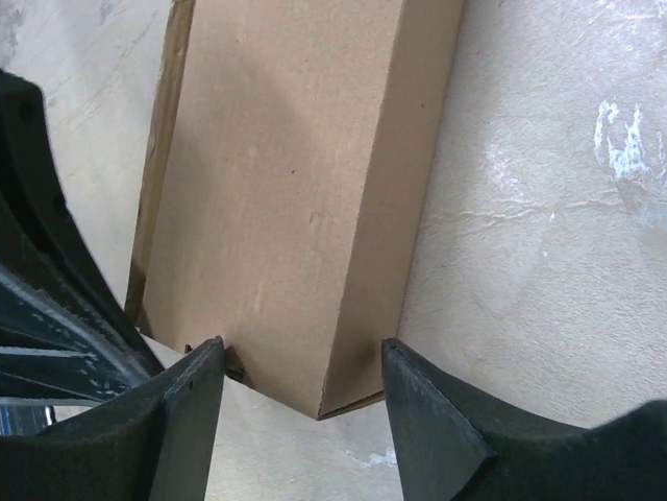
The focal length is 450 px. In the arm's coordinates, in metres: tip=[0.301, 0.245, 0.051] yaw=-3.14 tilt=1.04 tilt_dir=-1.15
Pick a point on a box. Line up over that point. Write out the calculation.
Box: at (318, 73)
Where the gripper would land: (302, 366)
Gap right in the picture: about 0.018 m
Gap up in the picture: about 0.089 m
Picture right, in the arm's axes = (cos(yaw), sin(yaw)) = (cos(-3.14), sin(-3.14)) = (-1.000, -0.002)
Picture up, in the arm's axes = (-sin(yaw), cos(yaw)) = (0.002, -1.000)
Move = gap right * picture right + gap up * picture up = 0.018 * (-1.000, -0.002) + 0.089 * (0.002, -1.000) = (-0.018, -0.089) m
Target = tip + move = (0.301, 0.245) + (-0.018, -0.089) = (0.283, 0.156) m
Distance to move = sqrt((-0.018)^2 + (-0.089)^2) = 0.091 m
Lined up before moving (within 0.02 m)? 0.091 >= 0.02, so no
